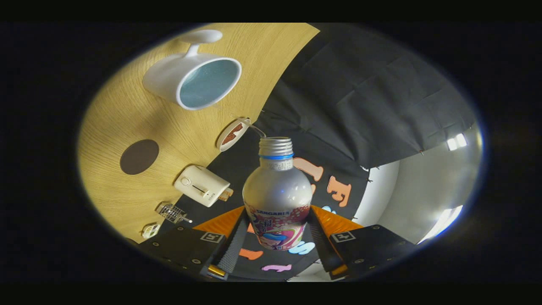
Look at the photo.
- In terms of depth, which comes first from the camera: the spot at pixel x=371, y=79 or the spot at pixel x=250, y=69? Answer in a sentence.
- That would be the spot at pixel x=250, y=69.
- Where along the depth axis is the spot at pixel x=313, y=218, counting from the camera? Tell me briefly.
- Depth: 0.120 m.
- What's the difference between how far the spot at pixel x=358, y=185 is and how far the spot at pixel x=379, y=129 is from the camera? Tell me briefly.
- Around 0.395 m deeper.
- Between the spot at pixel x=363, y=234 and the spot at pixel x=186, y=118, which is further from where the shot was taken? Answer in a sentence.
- The spot at pixel x=186, y=118 sits farther back.
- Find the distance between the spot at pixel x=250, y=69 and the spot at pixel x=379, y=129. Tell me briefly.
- Around 0.855 m, point to point.
